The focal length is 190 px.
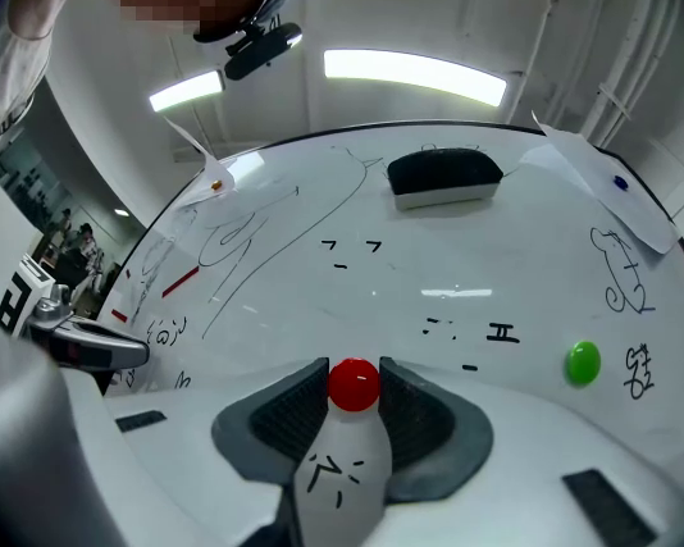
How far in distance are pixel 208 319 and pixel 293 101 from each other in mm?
2654

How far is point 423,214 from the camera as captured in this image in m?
0.177

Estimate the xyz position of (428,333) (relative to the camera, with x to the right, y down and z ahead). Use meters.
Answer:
(0.058, 0.041, 0.121)

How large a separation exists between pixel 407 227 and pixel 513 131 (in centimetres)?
34.1

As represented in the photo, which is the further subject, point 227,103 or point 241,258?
point 227,103

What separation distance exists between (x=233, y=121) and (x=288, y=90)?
1054mm

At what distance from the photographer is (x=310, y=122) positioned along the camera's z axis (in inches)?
76.34

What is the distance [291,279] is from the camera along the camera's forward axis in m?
0.179

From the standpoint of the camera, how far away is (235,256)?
222mm

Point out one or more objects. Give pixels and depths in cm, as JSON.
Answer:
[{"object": "red magnet", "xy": [354, 384], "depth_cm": 10.4}]

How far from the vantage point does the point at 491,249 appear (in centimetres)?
13.7

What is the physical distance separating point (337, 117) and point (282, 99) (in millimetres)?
750

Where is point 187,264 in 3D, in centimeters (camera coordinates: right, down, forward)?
(-23.1, -1.0, 25.0)

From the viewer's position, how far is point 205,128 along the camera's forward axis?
2.312 m

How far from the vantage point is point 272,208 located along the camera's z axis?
0.847ft

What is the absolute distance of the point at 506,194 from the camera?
0.161 metres

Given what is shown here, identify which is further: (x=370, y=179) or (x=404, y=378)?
(x=370, y=179)

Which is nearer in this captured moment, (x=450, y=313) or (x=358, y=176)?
(x=450, y=313)
